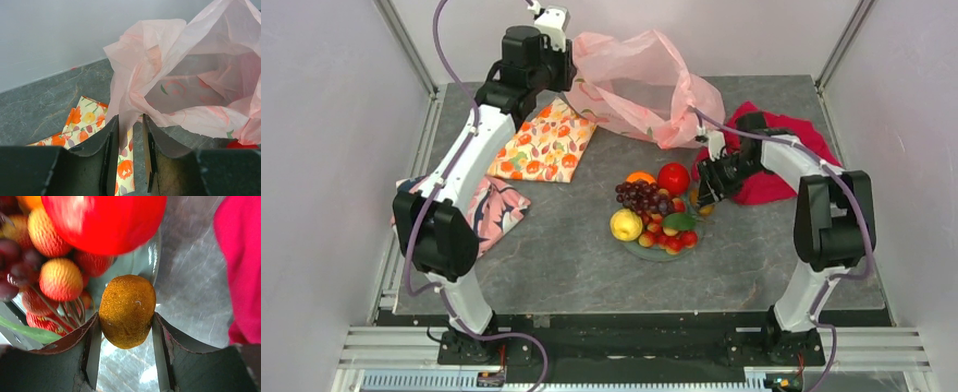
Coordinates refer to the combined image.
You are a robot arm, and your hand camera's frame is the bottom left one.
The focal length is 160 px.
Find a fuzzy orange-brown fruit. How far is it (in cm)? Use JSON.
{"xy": [127, 310], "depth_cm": 12.3}
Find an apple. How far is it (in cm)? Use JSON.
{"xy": [106, 221], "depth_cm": 8.5}
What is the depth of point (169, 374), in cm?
8.1
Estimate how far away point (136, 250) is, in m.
0.155
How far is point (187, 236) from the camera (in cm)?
14.5
